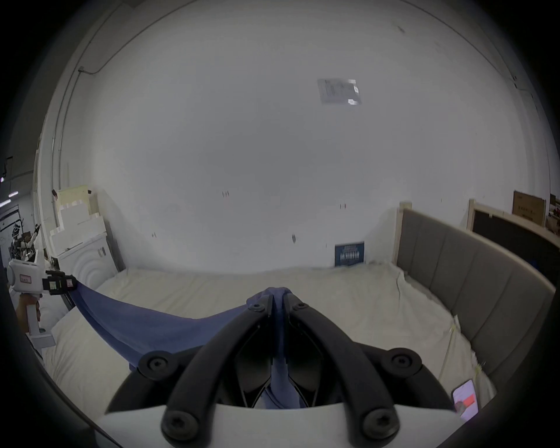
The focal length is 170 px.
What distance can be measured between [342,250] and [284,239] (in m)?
0.36

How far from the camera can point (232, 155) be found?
875 millimetres

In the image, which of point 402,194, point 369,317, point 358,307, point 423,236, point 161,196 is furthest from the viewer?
point 161,196

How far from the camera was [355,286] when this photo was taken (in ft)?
2.21

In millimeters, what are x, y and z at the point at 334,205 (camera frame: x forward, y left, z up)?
(902, -310, 106)

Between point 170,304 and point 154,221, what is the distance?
0.72 m

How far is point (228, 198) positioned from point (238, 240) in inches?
10.41

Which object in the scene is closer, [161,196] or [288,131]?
[288,131]

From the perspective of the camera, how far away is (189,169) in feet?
3.02

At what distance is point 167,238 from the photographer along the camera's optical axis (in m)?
1.05

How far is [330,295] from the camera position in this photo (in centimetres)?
65.3

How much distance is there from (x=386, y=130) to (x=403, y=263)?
78.2cm

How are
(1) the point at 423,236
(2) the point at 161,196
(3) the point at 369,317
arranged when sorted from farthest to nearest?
1. (2) the point at 161,196
2. (1) the point at 423,236
3. (3) the point at 369,317

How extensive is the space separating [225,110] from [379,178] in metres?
0.99

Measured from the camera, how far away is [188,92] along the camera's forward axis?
770 millimetres

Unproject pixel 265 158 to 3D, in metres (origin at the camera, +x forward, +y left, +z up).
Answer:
(0.867, 0.083, 0.364)

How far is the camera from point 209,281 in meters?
0.87

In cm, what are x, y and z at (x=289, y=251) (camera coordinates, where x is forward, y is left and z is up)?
(99.1, -5.4, -16.4)

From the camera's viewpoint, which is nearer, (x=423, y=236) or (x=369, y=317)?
(x=369, y=317)

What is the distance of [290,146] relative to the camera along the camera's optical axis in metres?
0.84

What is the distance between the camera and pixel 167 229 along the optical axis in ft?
3.40

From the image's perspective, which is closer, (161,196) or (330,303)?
(330,303)

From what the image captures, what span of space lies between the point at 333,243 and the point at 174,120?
1.33 meters
